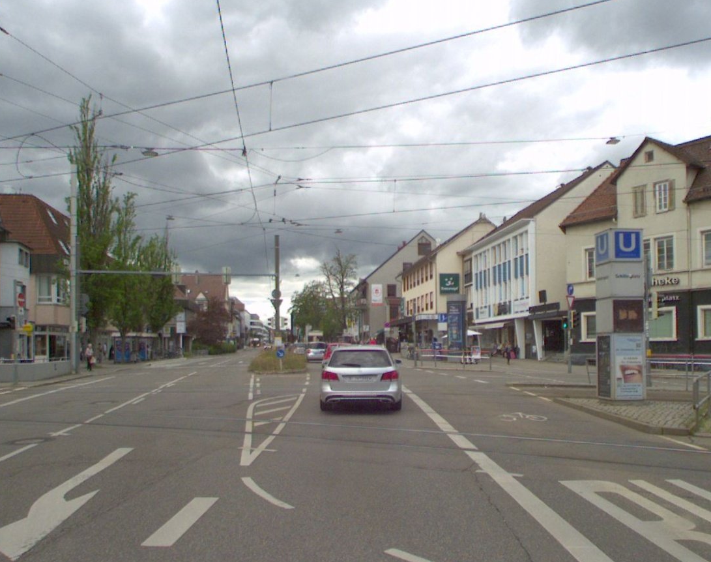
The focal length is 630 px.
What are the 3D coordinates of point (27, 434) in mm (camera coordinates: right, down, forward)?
(-6013, 2793, 11399)

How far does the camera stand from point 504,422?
11880 mm

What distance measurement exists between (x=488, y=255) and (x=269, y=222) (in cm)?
3723

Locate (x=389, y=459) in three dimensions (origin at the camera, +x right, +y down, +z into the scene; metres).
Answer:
(0.45, 2.36, 8.25)

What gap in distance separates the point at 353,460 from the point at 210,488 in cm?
216

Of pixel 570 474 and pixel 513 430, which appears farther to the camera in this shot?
pixel 513 430

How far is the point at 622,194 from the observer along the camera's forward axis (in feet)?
121

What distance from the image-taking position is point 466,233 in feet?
206

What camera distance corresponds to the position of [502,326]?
4908 centimetres

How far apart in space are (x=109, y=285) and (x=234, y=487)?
4065cm

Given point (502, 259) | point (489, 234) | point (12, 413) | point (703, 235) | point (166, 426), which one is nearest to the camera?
point (166, 426)

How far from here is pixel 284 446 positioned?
957 cm

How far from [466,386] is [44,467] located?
14.3 meters

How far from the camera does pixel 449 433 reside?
10633 millimetres

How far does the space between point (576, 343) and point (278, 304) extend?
18484mm

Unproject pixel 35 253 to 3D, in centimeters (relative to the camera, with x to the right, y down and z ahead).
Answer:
(-2519, -203, 5020)

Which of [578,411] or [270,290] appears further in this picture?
[270,290]

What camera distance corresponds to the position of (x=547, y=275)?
45.4 metres

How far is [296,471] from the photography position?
7.47m

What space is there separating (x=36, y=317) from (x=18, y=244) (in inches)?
360

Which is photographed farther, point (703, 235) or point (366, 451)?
point (703, 235)

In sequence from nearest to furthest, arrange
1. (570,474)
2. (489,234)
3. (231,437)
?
(570,474) → (231,437) → (489,234)

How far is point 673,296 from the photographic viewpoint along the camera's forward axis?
33.8m
